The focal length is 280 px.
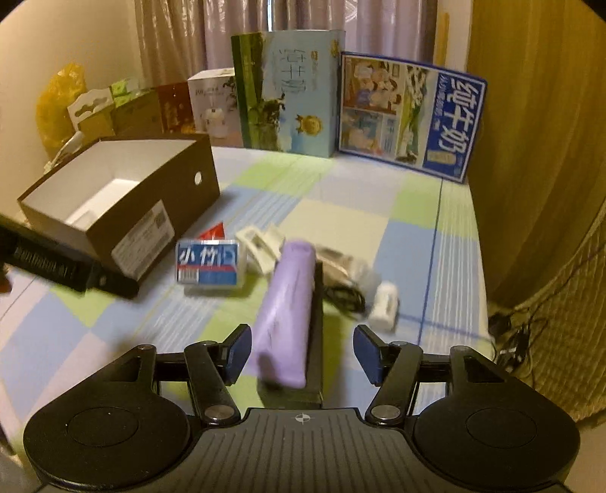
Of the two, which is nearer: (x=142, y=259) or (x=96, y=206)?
(x=142, y=259)

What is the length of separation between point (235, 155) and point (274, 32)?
0.292 m

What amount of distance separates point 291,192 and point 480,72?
1.595 feet

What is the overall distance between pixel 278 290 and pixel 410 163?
1.575ft

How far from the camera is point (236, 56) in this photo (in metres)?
0.452

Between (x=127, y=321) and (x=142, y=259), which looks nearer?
(x=127, y=321)

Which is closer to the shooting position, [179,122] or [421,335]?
[421,335]

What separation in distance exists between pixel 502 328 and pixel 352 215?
0.487 meters

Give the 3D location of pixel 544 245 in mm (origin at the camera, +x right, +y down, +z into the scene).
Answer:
(701, -49, 598)

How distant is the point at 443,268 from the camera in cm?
35.0

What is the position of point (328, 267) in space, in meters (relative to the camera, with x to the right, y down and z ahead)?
(0.029, 0.005, 0.318)

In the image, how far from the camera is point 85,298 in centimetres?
31.7

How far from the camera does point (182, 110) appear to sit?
0.599 metres

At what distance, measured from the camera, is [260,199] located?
18.40 inches

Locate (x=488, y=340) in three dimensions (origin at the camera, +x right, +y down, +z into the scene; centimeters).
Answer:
(21.9, 9.1, 27.2)

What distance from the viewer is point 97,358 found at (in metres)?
0.256

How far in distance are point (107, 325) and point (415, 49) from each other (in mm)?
1499

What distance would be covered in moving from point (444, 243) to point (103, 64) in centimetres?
217.0

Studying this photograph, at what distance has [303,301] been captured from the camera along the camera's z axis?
0.574 ft

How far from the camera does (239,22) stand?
1.112m

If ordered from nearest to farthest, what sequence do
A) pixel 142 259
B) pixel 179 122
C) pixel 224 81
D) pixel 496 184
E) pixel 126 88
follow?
pixel 142 259 < pixel 224 81 < pixel 496 184 < pixel 179 122 < pixel 126 88

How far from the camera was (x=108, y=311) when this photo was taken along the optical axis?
12.03 inches

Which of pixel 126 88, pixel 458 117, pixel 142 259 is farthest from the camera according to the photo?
pixel 126 88
